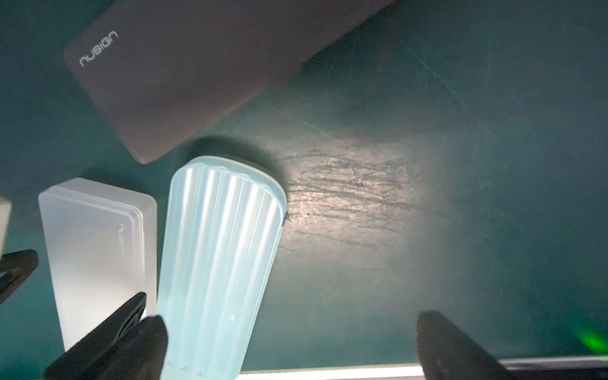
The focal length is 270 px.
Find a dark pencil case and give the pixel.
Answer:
(235,37)

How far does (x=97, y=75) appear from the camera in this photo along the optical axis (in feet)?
0.449

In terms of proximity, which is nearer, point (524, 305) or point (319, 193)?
point (319, 193)

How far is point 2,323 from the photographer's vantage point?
0.807 feet

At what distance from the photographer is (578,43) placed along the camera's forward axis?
14.6 cm

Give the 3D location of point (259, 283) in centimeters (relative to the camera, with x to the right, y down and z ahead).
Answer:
(-3.1, 5.9, 18.3)

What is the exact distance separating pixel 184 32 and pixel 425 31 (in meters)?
0.125

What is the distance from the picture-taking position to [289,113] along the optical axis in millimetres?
164

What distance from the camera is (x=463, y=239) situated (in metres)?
0.188

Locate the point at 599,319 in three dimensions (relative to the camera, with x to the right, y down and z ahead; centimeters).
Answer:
(20.4, 8.4, 20.3)

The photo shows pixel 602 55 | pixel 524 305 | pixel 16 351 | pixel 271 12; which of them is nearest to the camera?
pixel 271 12

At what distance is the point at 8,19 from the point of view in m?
0.151

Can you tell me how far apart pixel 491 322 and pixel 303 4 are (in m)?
0.235

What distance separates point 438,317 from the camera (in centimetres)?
9.2

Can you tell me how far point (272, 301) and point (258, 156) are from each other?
11.2cm

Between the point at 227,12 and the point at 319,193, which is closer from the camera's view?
the point at 227,12

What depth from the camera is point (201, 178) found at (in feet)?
0.536

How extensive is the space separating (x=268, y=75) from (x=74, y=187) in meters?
0.157
